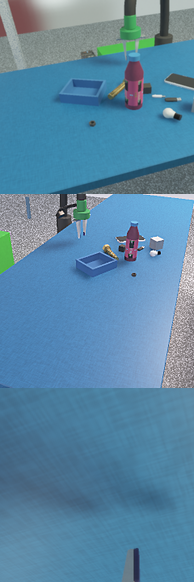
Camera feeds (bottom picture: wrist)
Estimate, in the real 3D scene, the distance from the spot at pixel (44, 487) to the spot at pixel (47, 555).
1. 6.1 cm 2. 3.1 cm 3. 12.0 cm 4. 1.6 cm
1. 6.1 cm
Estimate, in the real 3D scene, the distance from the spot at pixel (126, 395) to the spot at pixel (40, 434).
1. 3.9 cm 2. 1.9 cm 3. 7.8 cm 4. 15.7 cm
1. 3.9 cm
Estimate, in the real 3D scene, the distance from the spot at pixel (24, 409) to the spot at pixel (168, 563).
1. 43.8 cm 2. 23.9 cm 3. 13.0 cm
3. 13.0 cm
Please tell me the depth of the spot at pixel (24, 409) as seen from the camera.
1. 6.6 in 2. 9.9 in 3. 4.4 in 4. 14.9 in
3. 4.4 in
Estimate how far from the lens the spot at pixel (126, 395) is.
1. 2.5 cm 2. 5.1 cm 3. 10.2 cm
3. 10.2 cm
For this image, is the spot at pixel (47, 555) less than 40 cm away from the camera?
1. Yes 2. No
1. Yes
